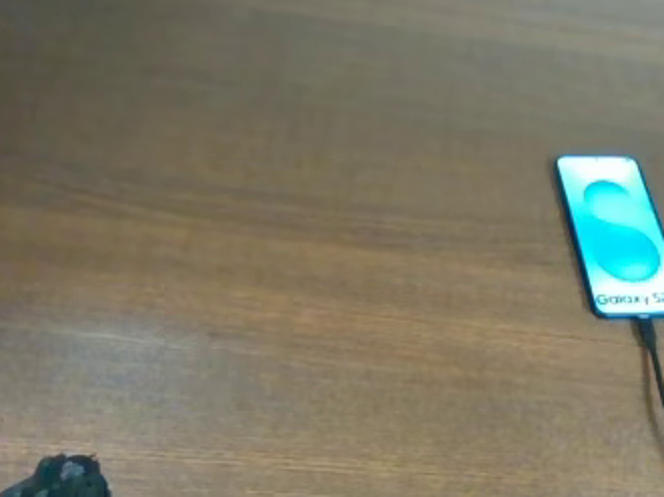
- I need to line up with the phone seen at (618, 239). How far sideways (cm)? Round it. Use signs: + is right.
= 15
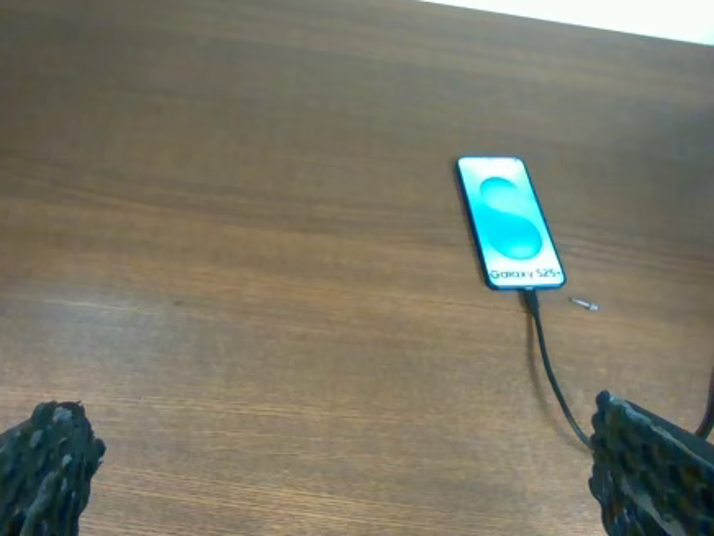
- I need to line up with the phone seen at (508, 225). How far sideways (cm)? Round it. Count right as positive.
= 15
